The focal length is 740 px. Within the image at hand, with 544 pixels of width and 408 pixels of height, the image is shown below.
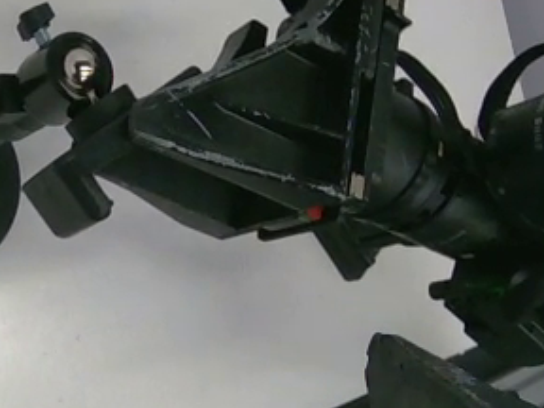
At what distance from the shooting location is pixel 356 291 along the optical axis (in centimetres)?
60.2

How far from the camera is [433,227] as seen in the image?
339 mm

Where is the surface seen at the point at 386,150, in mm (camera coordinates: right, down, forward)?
(42, -20, 290)

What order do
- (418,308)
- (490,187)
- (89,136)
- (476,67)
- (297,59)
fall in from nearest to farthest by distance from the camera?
(89,136) → (297,59) → (490,187) → (418,308) → (476,67)

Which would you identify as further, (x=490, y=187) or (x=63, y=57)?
(x=490, y=187)

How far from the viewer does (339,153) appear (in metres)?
0.27

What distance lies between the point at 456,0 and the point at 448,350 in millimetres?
351

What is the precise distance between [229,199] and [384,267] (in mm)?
348

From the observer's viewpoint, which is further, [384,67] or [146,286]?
[146,286]

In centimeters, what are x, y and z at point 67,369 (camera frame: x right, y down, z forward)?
(-11.8, 9.6, 41.3)

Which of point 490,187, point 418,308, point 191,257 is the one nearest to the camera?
point 490,187

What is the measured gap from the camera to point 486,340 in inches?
14.78

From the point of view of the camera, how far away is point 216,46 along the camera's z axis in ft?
1.79

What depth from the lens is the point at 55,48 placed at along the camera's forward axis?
0.812ft

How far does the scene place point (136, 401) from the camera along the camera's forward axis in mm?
442

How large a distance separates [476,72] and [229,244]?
39.2 centimetres

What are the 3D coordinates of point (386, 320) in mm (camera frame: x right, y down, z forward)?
(92, 96, 622)

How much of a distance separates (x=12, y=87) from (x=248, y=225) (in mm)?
110

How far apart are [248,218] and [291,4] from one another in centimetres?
11.5

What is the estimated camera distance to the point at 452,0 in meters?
0.79

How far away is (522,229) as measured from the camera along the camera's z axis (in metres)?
0.34

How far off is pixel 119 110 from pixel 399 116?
0.393 feet

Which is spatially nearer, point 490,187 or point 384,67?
point 384,67
